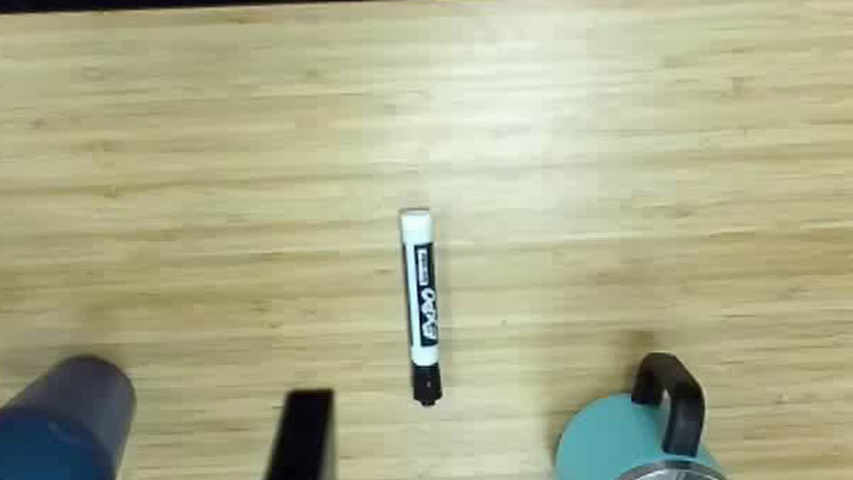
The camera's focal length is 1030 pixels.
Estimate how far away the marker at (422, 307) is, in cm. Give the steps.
Real span ≈ 12.6 cm
Edges: (415, 210), (430, 406)
Span in the image = √((430 − 415)² + (406 − 210)²) = 197 px
Distance = focal length × real span ÷ span in the image = 1030 × 12.6 ÷ 197 = 65.9 cm
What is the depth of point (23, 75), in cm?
58.0
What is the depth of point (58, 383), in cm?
56.6
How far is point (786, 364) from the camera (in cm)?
66.0
